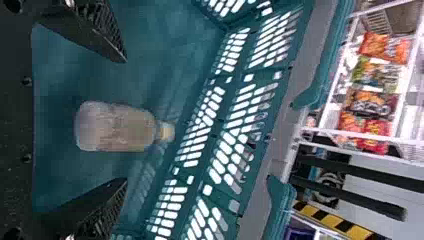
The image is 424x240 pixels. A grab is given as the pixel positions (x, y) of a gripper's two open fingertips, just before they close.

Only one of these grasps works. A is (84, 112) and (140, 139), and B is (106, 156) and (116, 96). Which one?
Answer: B

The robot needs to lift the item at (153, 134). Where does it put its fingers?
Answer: [[133, 157], [142, 101]]

